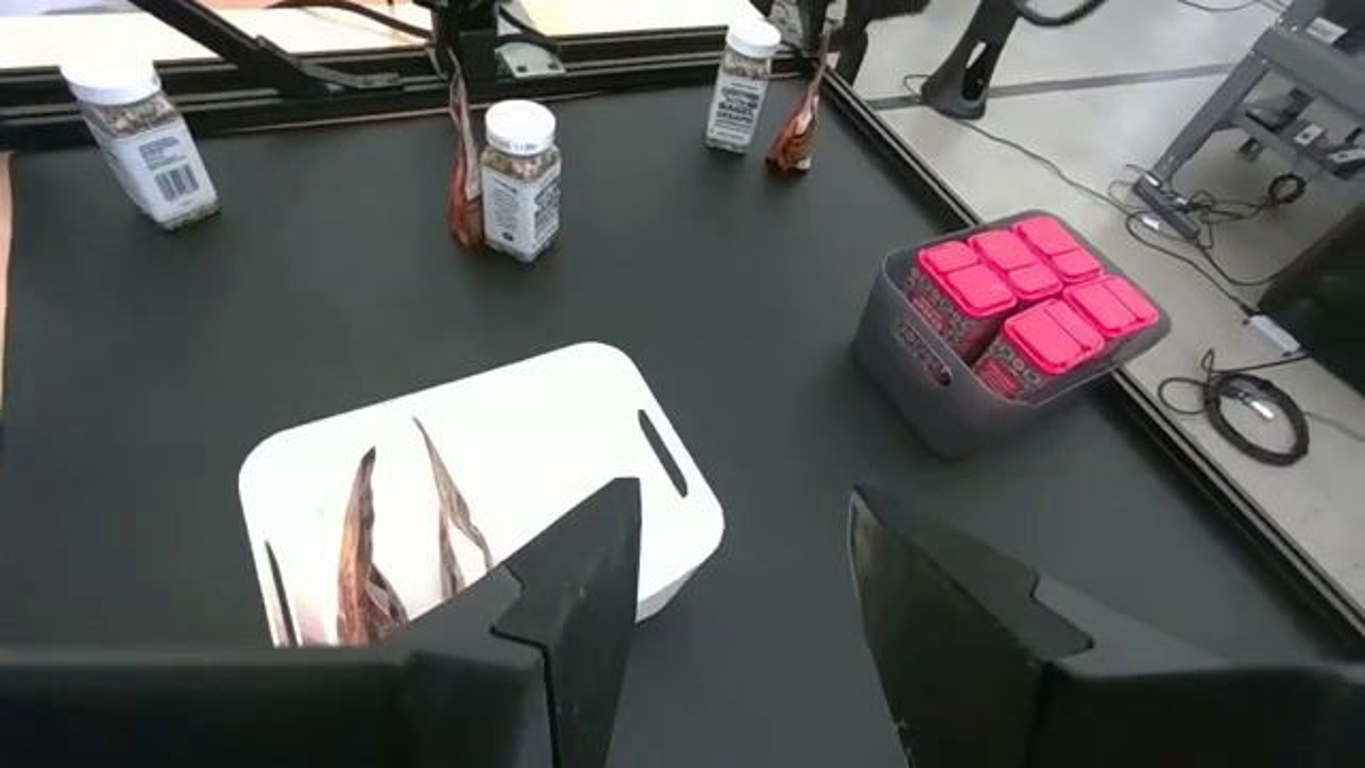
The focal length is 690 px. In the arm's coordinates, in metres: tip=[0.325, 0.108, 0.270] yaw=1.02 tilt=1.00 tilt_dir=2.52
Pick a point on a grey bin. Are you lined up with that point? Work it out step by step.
Grey bin: pixel (907, 350)
Going straight down, the gripper lands: below the image
Gap right in the image ~ 0.167 m
Gap up in the image ~ 0.249 m
Image right, in the arm's axes = (cos(yaw), sin(yaw)) = (cos(1.02), sin(1.02)) = (0.523, 0.852)
Image up, in the arm's axes = (-sin(yaw), cos(yaw)) = (-0.852, 0.523)
Move = gap right * image right + gap up * image up = 0.167 * (0.523, 0.852) + 0.249 * (-0.852, 0.523) = (-0.125, 0.273) m
New position = tip + move = (0.325, 0.108) + (-0.125, 0.273) = (0.200, 0.381) m
Distance to move = sqrt((-0.125)**2 + 0.273**2) = 0.300 m
Lined up (within 0.02 m)? 0.300 >= 0.02, so no
